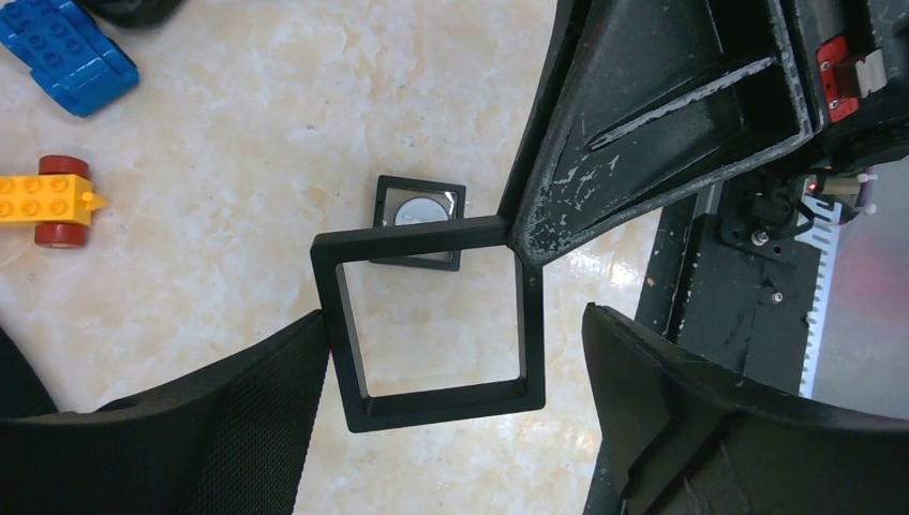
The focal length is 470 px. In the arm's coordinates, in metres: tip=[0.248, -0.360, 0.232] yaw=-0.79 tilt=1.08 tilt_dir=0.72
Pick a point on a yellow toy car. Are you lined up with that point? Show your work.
Yellow toy car: at (47, 200)
Going straight down, the gripper lands at: (430, 340)
Offset right in the image ≈ -0.261 m
Offset up in the image ≈ 0.089 m
Image right, in the arm's axes = (cos(yaw), sin(yaw)) = (cos(-0.79), sin(-0.79)) = (0.704, -0.710)
Image up, in the arm's axes = (-sin(yaw), cos(yaw)) = (0.710, 0.704)
Move = offset right × image right + offset up × image up = -0.261 × (0.704, -0.710) + 0.089 × (0.710, 0.704) = (-0.121, 0.248) m
Target = tip + move = (0.248, -0.360) + (-0.121, 0.248) = (0.127, -0.112) m
Length of the move = √((-0.121)² + 0.248²) = 0.276 m
Lined up (within 0.02 m)? 0.276 ≥ 0.02, so no
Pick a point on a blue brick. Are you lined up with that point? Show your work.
Blue brick: at (64, 64)
Going straight down, the gripper lands at: (430, 340)
Offset right in the image ≈ -0.259 m
Offset up in the image ≈ 0.183 m
Image right, in the arm's axes = (cos(yaw), sin(yaw)) = (cos(-0.79), sin(-0.79)) = (0.704, -0.710)
Image up, in the arm's axes = (-sin(yaw), cos(yaw)) = (0.710, 0.704)
Move = offset right × image right + offset up × image up = -0.259 × (0.704, -0.710) + 0.183 × (0.710, 0.704) = (-0.052, 0.313) m
Target = tip + move = (0.248, -0.360) + (-0.052, 0.313) = (0.196, -0.047) m
Length of the move = √((-0.052)² + 0.313²) = 0.317 m
Lined up (within 0.02 m)? 0.317 ≥ 0.02, so no
